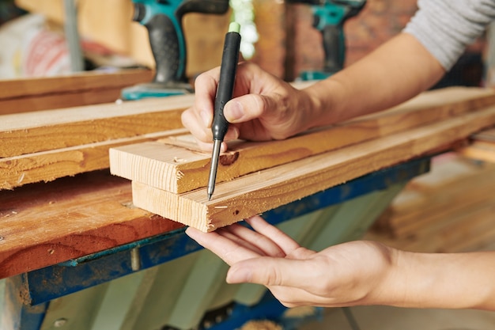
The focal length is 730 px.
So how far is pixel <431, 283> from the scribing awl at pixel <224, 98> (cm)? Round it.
23
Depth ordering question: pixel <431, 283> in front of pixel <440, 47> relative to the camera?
Yep.
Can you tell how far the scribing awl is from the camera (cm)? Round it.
61
